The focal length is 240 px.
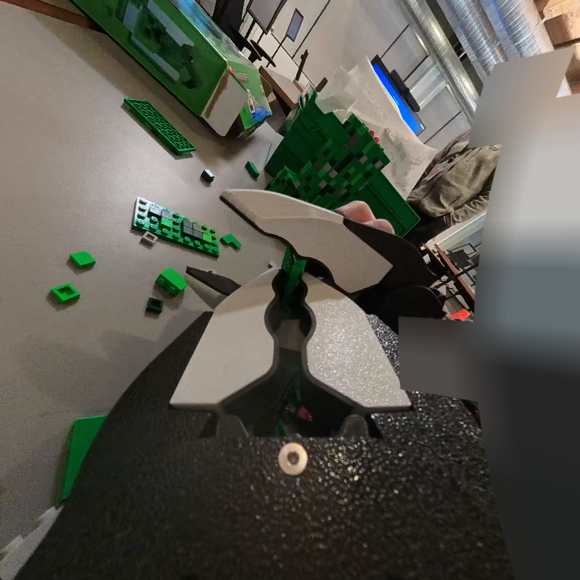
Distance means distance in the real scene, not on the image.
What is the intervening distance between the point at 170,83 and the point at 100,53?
75 mm

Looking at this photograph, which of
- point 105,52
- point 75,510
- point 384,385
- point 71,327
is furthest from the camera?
point 105,52

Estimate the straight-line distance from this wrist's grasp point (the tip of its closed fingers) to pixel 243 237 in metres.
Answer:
0.127

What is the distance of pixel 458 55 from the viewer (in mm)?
4776

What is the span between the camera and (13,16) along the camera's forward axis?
0.198 m

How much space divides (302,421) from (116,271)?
0.152 m

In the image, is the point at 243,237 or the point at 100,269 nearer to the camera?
the point at 100,269

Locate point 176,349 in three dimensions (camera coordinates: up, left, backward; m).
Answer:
(-0.019, 0.037, -0.079)

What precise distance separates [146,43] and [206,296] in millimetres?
364

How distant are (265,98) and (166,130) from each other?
12.07 inches

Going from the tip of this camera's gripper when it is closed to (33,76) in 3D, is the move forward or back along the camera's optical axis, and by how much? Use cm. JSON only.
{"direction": "forward", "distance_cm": 3.5}

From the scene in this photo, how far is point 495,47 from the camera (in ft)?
11.767

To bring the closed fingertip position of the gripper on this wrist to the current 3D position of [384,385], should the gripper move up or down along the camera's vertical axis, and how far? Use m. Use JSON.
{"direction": "down", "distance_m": 0.036}

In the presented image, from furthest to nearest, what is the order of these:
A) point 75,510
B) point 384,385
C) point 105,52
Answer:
point 105,52 → point 384,385 → point 75,510

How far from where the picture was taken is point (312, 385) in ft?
0.230

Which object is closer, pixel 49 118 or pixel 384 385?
pixel 384 385

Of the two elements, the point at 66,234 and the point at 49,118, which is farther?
the point at 49,118

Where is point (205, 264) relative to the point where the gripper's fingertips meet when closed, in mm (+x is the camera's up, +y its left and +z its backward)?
(11, 67, -49)

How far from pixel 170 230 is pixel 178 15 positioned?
283mm

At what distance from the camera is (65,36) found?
0.764ft

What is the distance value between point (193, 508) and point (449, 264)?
3.092 m

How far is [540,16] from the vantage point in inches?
123.50

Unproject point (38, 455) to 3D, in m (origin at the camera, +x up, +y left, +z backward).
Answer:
(-0.058, 0.088, -0.086)

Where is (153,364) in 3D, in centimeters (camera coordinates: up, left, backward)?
(-2.2, 4.1, -7.4)

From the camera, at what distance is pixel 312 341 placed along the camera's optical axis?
82 mm

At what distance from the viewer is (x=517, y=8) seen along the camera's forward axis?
2.957 meters

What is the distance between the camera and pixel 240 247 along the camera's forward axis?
0.783 feet
